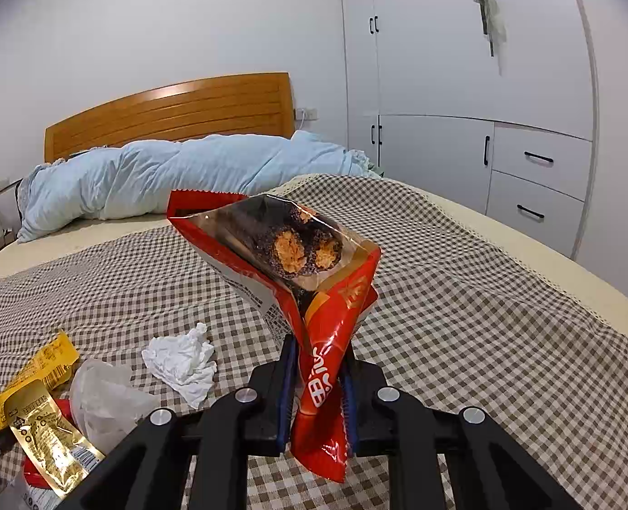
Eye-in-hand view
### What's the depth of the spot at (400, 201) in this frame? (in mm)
576 mm.

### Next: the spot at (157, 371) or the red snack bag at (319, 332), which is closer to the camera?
The red snack bag at (319, 332).

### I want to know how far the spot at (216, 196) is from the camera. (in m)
0.119 m.

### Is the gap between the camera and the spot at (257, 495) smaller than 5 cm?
No.

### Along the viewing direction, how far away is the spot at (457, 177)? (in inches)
43.9 in.

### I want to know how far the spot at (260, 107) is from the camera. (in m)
1.635 m.

